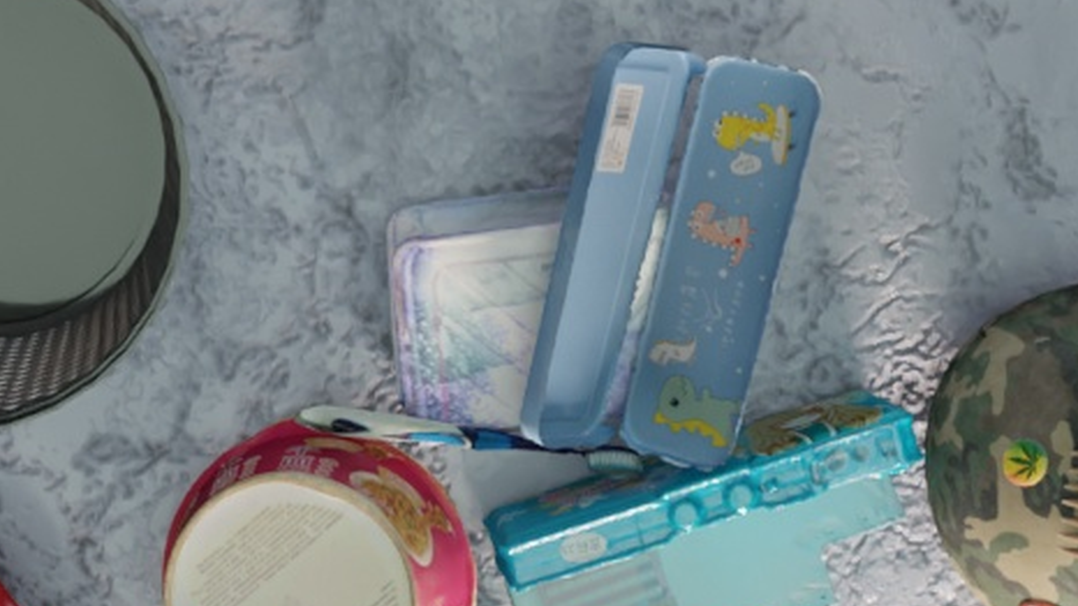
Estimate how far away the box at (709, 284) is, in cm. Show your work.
Edges: (718, 57), (628, 450)
Physical span ≈ 20.3 cm
Apparent span = √((718 - 628)² + (450 - 57)²) = 403 px
Focal length ≈ 2120 px
Depth = focal length · physical span / apparent span = 2120 · 20.3 / 403 = 106.8 cm
